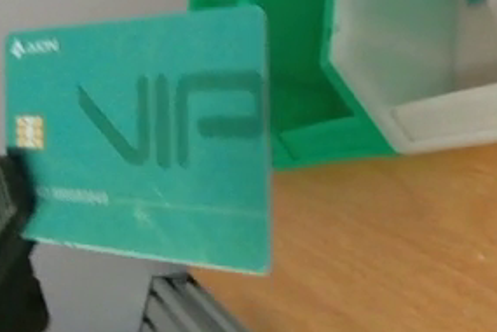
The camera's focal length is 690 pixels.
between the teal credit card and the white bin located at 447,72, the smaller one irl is the teal credit card.
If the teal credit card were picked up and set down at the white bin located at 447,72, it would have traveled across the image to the right.
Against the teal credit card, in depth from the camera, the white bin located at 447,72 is farther.
